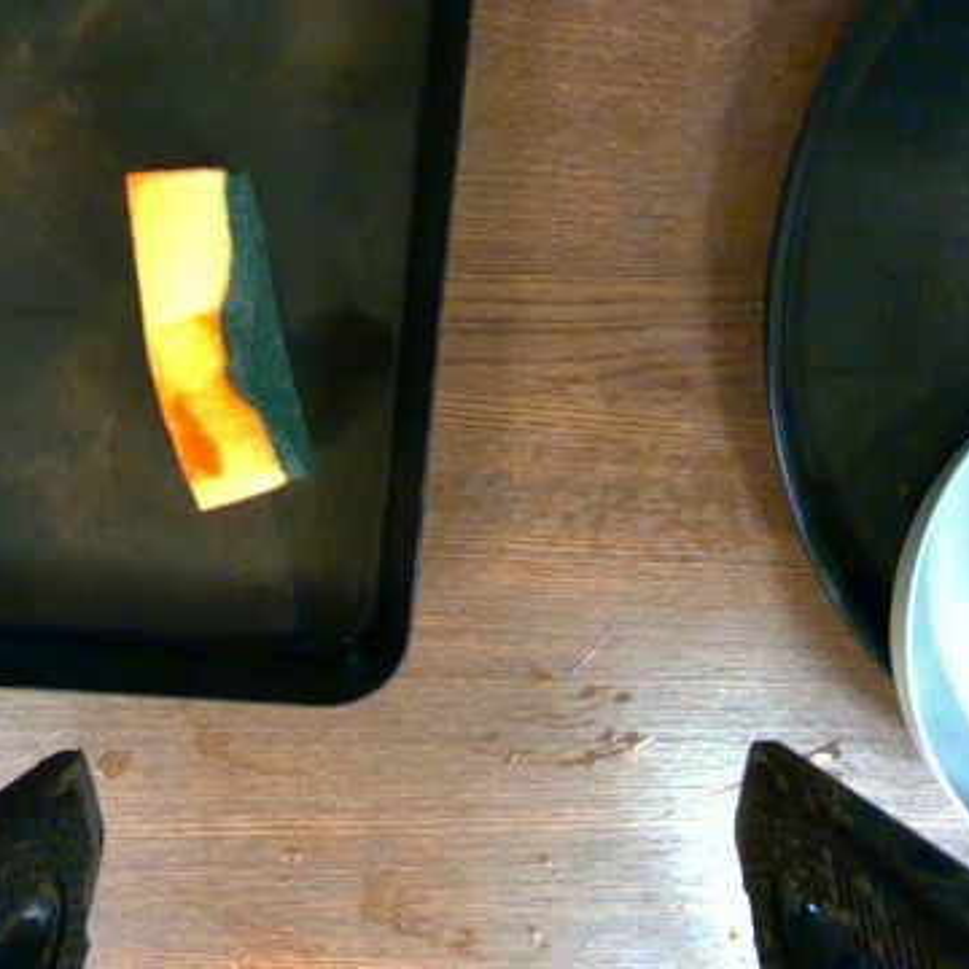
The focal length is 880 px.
For alignment with the sponge at (211, 305), how should the TCP move sideways and vertically in the tool frame, in m? Format: JSON Count right and up as positive. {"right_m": -0.059, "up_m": 0.011}
How far does the hand need to go straight ahead to be even with the sponge at (211, 305), in m? Format: JSON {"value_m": 0.168}
